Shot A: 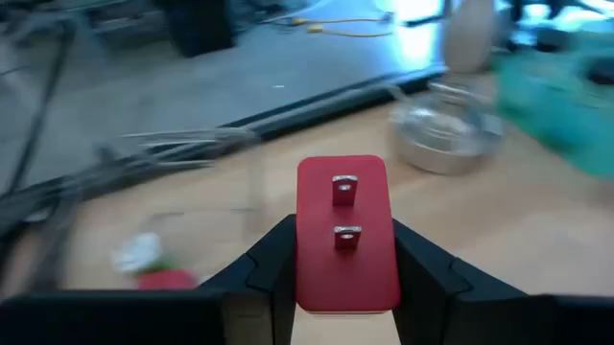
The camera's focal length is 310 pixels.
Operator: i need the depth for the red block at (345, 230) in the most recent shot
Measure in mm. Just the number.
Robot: 78
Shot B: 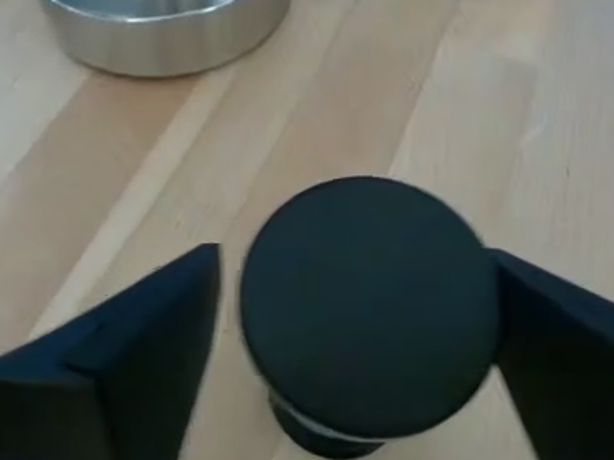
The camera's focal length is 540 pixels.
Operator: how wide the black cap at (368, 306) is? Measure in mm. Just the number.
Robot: 45
